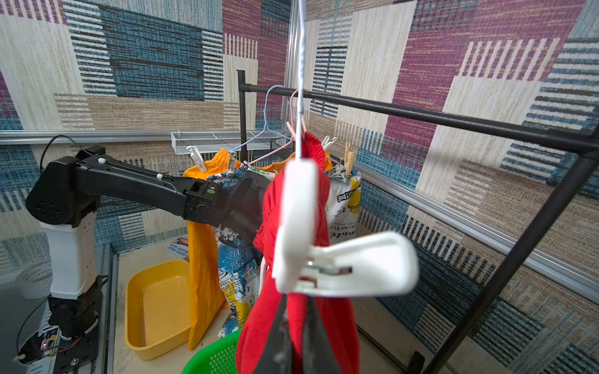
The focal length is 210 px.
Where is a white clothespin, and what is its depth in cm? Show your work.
Location: (192, 148)
Opposite edges: (190, 146), (205, 171)
Size in the image = sqrt((205 - 190)^2 + (171 - 146)^2) = 29 px
Real size: about 6.0 cm
Distance from the camera = focal length * real size / size in the image = 210 * 6.0 / 29 = 43.4 cm
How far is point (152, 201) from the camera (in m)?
0.386
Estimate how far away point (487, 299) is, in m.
0.298
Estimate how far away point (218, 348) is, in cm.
45.9
